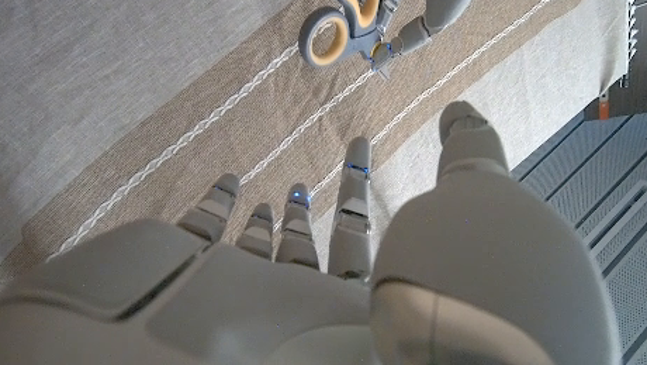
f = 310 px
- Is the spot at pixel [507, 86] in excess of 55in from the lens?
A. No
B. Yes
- A. No
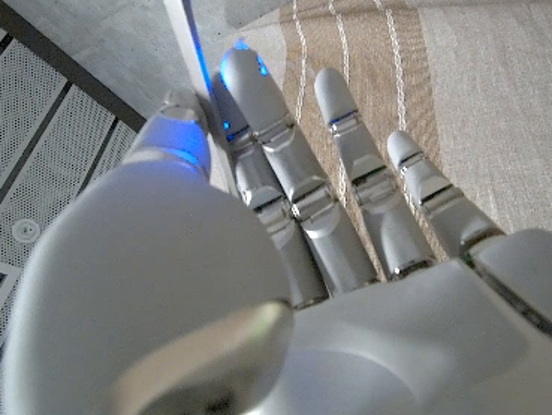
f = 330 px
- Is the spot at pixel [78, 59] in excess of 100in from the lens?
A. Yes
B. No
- B. No
